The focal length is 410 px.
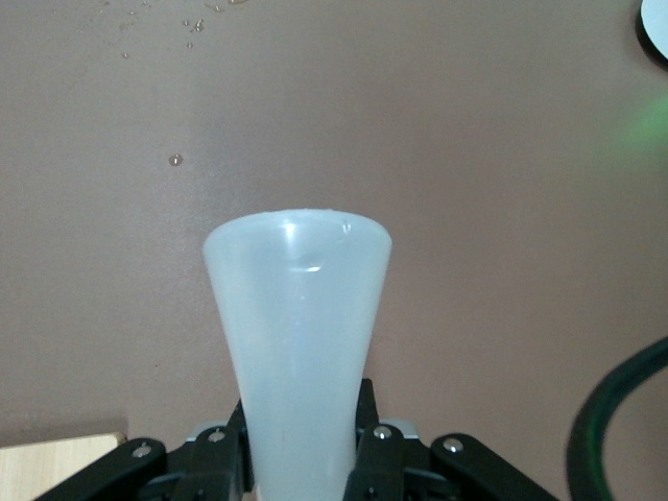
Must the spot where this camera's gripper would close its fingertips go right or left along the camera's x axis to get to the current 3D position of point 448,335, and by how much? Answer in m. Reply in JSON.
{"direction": "right", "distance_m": 0.103}

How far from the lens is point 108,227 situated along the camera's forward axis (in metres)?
0.316

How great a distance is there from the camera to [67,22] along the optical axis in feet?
1.193

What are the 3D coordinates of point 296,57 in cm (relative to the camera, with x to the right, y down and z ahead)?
(-3.8, -18.9, 39.1)

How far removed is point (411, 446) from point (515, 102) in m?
0.403

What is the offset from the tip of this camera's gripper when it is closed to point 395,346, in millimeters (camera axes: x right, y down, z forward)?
(58, 15, 160)

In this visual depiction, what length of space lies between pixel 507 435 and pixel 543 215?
201mm

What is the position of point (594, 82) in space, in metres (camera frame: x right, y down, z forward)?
(0.286, -0.188, 0.444)

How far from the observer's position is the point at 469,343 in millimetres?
333

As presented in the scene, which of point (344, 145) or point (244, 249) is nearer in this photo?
point (244, 249)

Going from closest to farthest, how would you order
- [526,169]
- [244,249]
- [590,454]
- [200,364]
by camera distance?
[244,249], [200,364], [590,454], [526,169]

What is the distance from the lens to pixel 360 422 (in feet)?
0.413

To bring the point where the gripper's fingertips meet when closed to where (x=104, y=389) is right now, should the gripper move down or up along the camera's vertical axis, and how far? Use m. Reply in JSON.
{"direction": "down", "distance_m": 0.037}

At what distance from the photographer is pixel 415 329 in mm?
330

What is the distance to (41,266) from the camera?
11.78 inches

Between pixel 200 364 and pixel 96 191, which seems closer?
pixel 200 364

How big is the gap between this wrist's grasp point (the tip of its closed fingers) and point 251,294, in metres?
0.066

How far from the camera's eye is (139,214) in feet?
1.060

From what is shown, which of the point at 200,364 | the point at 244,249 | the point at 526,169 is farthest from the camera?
the point at 526,169

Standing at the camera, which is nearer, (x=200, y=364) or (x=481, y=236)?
(x=200, y=364)

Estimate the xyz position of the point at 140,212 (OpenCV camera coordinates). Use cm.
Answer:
(-15.8, -3.2, 32.3)

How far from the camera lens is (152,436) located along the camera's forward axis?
278 mm

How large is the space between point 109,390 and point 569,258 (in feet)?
1.306

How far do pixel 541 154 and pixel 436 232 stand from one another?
14.8 centimetres

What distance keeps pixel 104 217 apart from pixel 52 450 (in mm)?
166

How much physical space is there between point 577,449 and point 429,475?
0.957 ft

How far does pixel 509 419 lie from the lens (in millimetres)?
320
